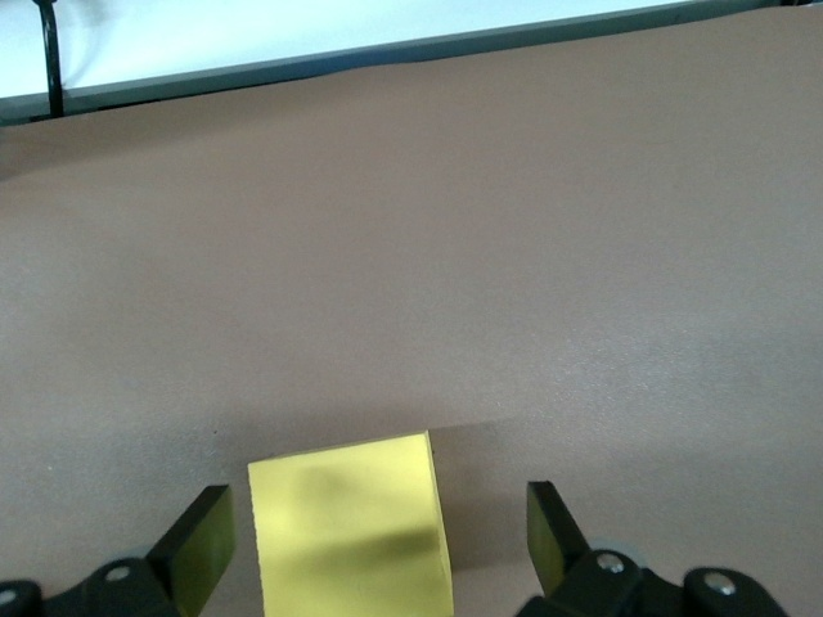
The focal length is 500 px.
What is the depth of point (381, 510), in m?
0.168
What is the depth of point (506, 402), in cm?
23.3
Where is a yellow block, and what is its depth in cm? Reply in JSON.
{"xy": [347, 517], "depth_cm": 16.8}
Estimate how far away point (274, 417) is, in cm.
23.7
